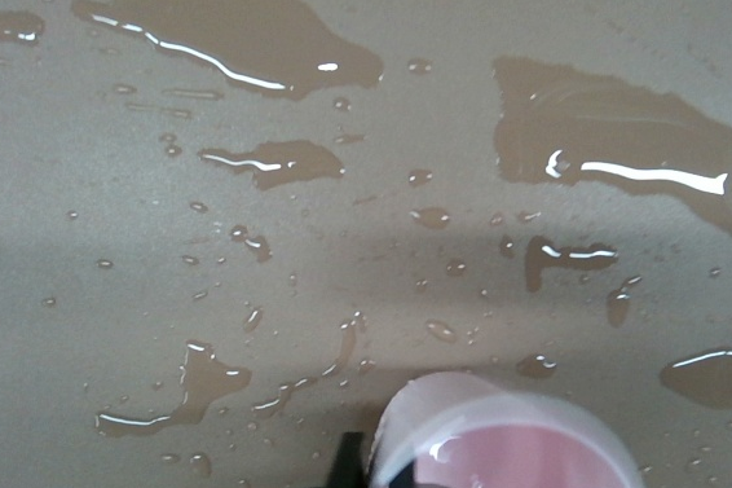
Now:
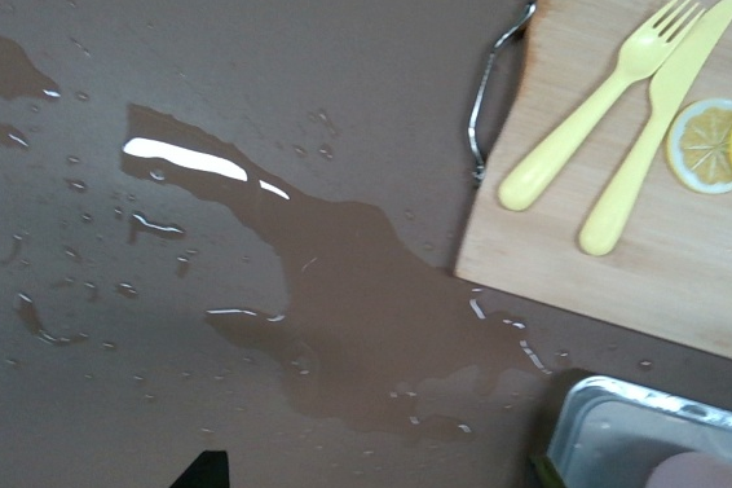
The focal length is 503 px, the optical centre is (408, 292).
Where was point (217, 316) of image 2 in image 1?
[682, 370]
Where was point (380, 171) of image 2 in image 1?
out of view
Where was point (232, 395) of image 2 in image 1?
[715, 484]
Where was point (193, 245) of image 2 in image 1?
[631, 270]
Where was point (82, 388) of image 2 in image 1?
out of view
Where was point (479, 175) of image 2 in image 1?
out of view
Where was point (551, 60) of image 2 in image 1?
out of view
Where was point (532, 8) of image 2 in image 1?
out of view
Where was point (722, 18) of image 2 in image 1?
out of view
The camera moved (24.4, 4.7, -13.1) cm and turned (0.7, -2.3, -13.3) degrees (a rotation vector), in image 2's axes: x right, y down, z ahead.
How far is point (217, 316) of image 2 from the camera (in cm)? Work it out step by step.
Same point in image 1: (682, 370)
Lens distortion: small
Corrected for the turn = (682, 370) rotated by (-0.7, 2.3, 13.3) degrees = (682, 443)
Disparity in x = 682 - 217 = 465 px
Pixels from centre = 682 - 408 = 274 px
Depth = (focal length * move right - pixels from centre * move ahead) / disparity = (503 * 24.4 - 274 * (-13.1)) / 465 = (12273.2 - (-3589.4)) / 465 = 15862.6 / 465 = 34.1 cm
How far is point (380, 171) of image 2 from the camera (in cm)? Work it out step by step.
Same point in image 1: out of view, so can't triangulate
Depth ~ 32.7 cm
